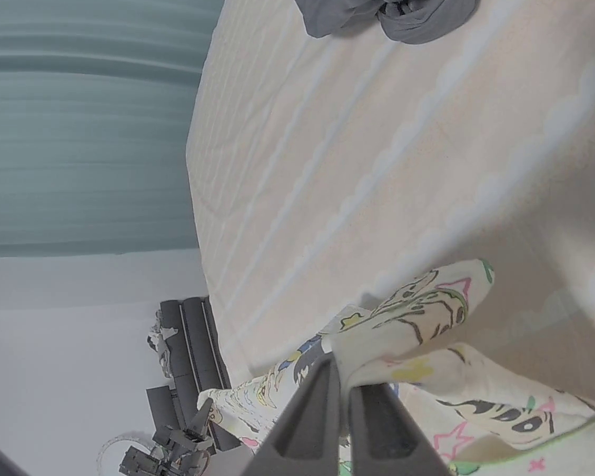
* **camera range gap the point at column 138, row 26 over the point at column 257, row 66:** 0.48 m
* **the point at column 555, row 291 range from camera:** 0.10 m
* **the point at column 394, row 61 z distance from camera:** 0.18 m
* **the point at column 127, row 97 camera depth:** 1.19 m
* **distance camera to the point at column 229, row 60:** 0.60 m
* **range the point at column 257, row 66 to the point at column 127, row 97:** 1.18 m
